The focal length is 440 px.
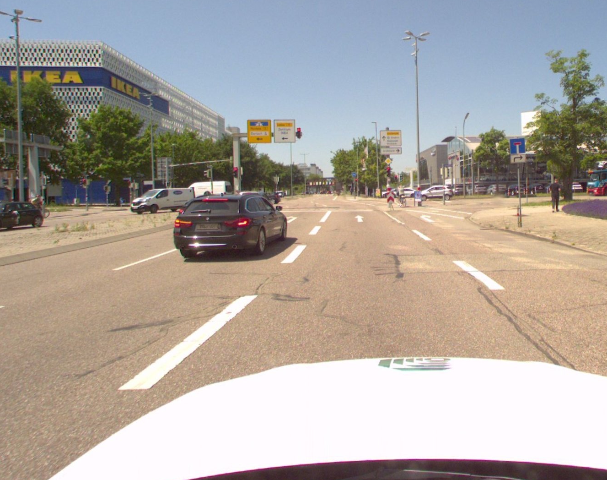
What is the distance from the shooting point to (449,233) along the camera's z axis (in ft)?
48.2

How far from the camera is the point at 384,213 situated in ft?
89.4

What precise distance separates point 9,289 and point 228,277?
3.60 m

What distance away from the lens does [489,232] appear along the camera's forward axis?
14777 mm

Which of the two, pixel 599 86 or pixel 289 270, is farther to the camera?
pixel 599 86

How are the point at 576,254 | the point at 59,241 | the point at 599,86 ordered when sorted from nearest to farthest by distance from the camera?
the point at 576,254 < the point at 59,241 < the point at 599,86

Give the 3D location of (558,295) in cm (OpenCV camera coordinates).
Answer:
(359, 81, 573)

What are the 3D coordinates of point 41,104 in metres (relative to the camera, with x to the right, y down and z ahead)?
(-37.31, -20.24, 75.14)

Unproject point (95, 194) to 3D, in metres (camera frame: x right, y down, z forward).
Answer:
(-35.46, -8.66, 90.39)

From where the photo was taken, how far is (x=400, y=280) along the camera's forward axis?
290 inches

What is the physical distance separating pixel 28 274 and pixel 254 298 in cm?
613

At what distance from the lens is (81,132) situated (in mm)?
72871

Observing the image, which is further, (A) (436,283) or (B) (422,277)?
(B) (422,277)

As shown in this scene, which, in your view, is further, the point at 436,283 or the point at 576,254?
the point at 576,254

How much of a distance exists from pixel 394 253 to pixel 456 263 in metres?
2.15

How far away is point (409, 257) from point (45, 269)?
7.95 metres

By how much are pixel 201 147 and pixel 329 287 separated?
261 ft

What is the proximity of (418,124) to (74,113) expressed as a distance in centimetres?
7387

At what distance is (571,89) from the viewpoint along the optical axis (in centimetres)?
2831

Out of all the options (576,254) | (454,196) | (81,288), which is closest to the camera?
(81,288)

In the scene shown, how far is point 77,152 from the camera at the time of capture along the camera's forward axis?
7226 cm

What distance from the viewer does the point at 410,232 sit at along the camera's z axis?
15071 millimetres

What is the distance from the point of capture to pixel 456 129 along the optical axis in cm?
5168
